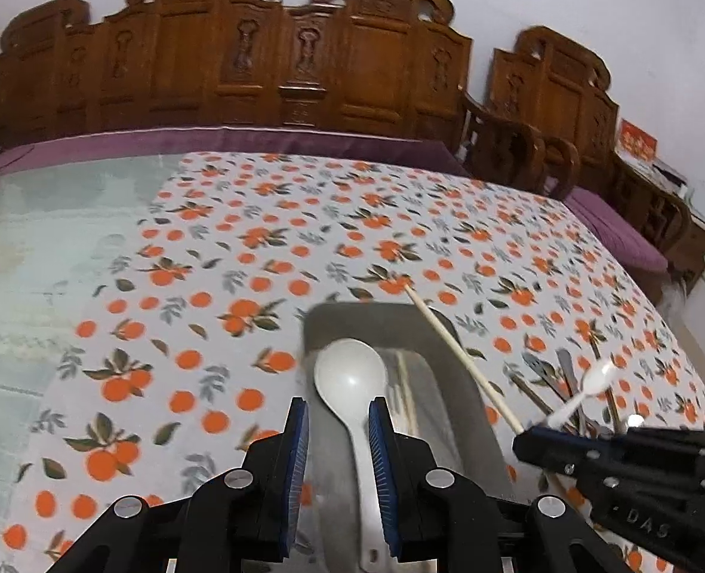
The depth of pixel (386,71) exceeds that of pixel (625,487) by 1.07m.
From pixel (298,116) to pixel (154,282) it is 1.04m.
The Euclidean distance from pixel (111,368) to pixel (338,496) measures 0.21m.
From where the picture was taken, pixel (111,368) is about 0.26m away.
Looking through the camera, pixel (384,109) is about 1.22m away.
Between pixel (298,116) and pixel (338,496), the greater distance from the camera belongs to pixel (298,116).
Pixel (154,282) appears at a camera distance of 0.35m.
